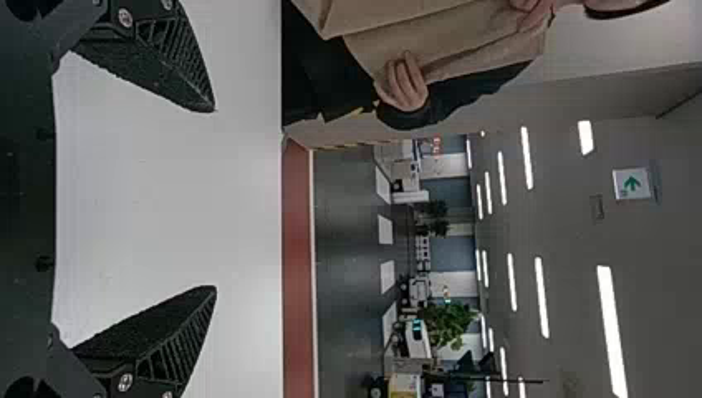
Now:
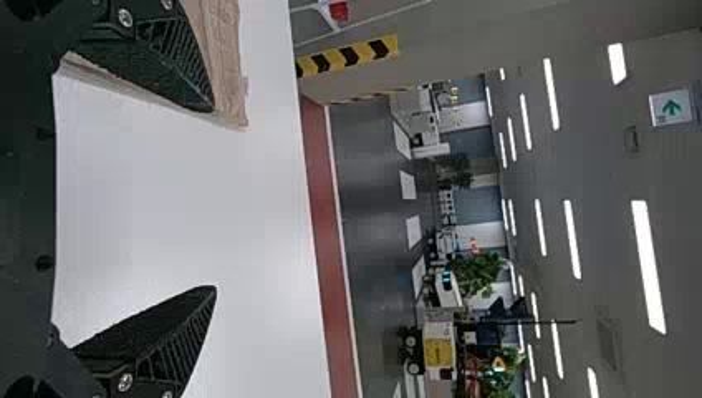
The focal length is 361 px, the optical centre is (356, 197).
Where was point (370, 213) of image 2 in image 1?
[345, 256]
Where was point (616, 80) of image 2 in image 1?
[584, 152]
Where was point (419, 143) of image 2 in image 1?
[399, 188]
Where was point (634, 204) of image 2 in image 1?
[600, 269]
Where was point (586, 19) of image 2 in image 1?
[559, 98]
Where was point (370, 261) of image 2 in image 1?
[340, 305]
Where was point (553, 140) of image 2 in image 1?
[527, 198]
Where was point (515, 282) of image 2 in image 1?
[485, 335]
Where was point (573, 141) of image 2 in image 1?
[545, 203]
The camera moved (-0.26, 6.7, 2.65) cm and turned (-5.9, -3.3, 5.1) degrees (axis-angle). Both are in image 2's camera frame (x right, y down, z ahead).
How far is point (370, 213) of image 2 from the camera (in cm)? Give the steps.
Same point in image 1: (345, 256)
Lens distortion: small
Corrected for the turn = (345, 256) rotated by (5.9, 3.3, -5.1) degrees = (369, 218)
Disparity in y = 218 - 213 = 5 px, too small to triangulate
Depth ≈ 425.2 cm
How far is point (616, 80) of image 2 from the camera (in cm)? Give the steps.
Same point in image 1: (584, 152)
Lens distortion: small
Corrected for the turn = (584, 152) rotated by (5.9, 3.3, -5.1) degrees = (613, 89)
Disparity in y = 89 - 80 = 9 px, too small to triangulate
Depth ≈ 353.9 cm
